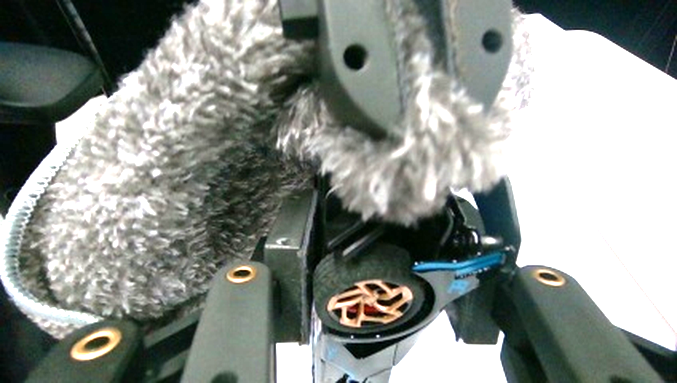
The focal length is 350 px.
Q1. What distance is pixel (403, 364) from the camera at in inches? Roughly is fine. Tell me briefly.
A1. 7 inches from the camera.

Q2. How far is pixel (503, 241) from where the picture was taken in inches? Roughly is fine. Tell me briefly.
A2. Close to 3 inches.

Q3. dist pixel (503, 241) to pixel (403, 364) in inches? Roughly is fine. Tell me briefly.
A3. That's roughly 5 inches.

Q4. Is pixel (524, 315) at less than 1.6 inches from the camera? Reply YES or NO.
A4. NO

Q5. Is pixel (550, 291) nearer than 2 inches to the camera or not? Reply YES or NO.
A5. NO

